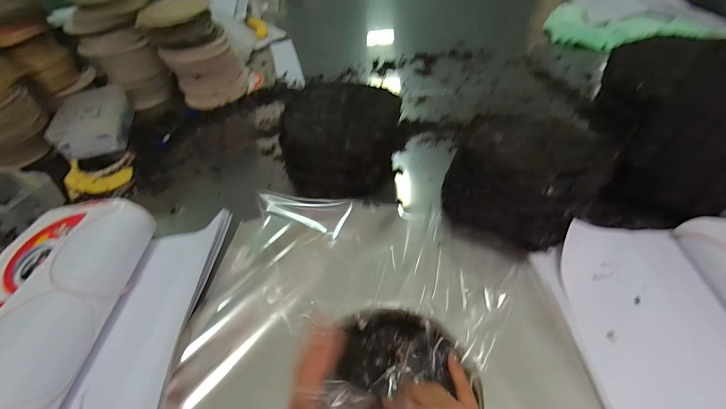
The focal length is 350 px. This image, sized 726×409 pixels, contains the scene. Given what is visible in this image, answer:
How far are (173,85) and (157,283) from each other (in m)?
0.568

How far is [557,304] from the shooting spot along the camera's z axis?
430 millimetres

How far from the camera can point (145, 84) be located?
800 mm

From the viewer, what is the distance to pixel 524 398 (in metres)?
0.379

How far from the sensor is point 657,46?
1.653 feet

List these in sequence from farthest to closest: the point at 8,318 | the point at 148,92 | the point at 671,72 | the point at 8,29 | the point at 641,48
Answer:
the point at 148,92, the point at 8,29, the point at 641,48, the point at 671,72, the point at 8,318

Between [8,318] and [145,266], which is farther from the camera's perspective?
[145,266]

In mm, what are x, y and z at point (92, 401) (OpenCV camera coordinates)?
(-313, 228, 404)

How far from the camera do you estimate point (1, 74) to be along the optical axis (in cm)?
54.9

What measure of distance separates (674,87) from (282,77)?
0.806 meters

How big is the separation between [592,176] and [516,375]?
0.837 feet

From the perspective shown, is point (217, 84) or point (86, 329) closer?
point (86, 329)

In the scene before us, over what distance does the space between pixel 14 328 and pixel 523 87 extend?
38.16 inches

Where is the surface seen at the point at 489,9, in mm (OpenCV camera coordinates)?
(395, -605, 1087)

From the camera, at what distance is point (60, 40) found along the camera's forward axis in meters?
0.725

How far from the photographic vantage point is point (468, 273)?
46.6 cm

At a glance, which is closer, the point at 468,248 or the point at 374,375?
the point at 374,375

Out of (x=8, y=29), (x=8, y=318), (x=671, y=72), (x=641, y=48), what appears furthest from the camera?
(x=8, y=29)

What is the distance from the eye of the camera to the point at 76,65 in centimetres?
77.0

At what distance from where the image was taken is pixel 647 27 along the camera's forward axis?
36.62 inches

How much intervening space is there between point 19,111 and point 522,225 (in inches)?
33.31

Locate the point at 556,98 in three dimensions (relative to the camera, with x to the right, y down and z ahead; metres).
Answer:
(0.456, -0.249, 0.823)

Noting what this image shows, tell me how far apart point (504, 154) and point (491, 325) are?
22.6cm
